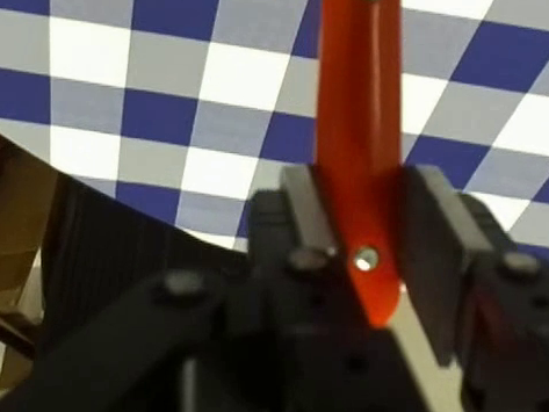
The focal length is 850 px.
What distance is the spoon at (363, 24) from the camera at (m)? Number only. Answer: 0.159
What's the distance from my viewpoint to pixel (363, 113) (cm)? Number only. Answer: 16.2
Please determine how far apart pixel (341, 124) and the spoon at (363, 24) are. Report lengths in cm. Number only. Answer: 1.9
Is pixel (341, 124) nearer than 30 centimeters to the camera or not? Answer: Yes.
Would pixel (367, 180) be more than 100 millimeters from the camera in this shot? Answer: Yes.
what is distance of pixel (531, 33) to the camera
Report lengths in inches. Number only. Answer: 16.0
